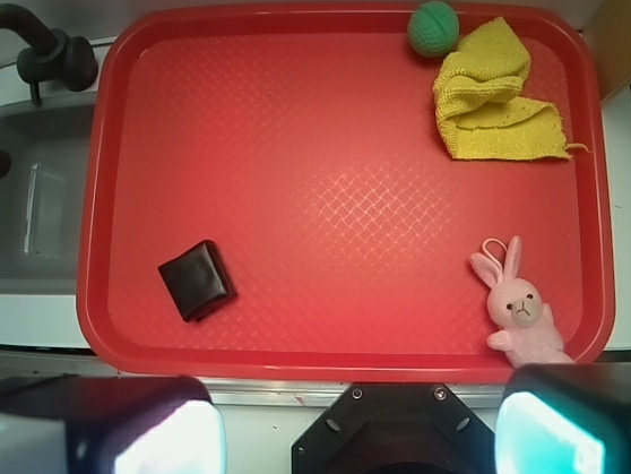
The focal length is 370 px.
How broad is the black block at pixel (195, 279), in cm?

4.6 cm

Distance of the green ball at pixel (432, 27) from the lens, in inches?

10.8 in

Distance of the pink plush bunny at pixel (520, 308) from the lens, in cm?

26.7 cm

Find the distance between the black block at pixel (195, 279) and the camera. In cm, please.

28.0 cm

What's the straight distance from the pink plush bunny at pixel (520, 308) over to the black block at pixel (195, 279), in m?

0.242 m

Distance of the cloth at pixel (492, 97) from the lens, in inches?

11.0 in

